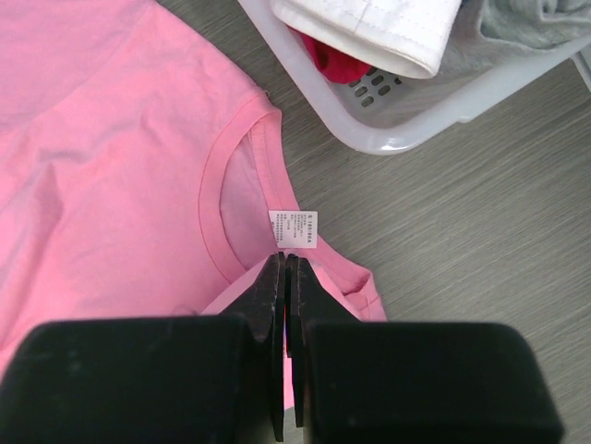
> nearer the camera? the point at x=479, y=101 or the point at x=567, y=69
point at x=479, y=101
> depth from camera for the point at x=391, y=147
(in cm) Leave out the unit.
19.4
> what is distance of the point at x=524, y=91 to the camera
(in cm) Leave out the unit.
29.1
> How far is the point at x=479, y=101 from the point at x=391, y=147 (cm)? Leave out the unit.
5.3
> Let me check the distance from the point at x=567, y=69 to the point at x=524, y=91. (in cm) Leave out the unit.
3.7
